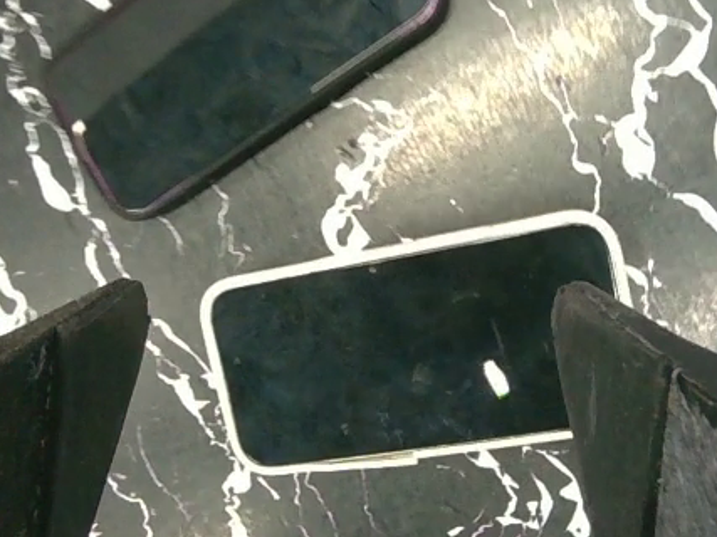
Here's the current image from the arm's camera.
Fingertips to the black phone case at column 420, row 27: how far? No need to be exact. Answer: 130mm
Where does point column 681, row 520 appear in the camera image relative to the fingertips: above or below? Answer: below
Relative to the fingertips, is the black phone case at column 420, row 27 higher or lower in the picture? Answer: higher
